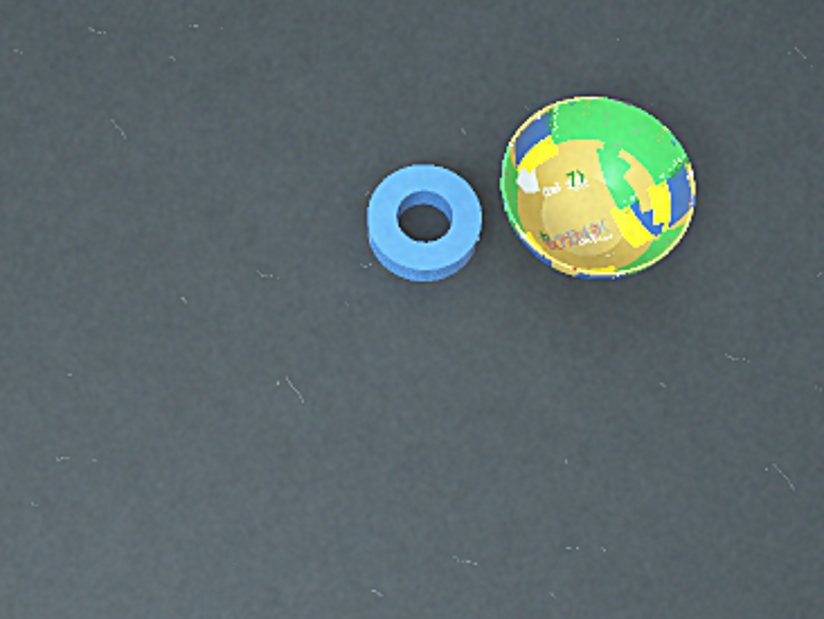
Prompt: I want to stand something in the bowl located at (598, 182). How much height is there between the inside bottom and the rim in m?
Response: 0.046 m

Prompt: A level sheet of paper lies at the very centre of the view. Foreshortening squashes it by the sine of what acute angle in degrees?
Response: 72 degrees

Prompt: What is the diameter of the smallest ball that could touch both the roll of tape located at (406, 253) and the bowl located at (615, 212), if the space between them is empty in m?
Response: 0.017 m

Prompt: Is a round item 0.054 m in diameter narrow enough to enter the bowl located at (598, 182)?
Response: Yes

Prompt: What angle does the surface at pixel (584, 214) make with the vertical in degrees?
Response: 90 degrees

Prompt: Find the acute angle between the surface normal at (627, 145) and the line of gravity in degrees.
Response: 57 degrees

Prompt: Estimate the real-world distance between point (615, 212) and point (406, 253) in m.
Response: 0.129 m

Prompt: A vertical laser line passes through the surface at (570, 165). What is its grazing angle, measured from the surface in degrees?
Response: 47 degrees

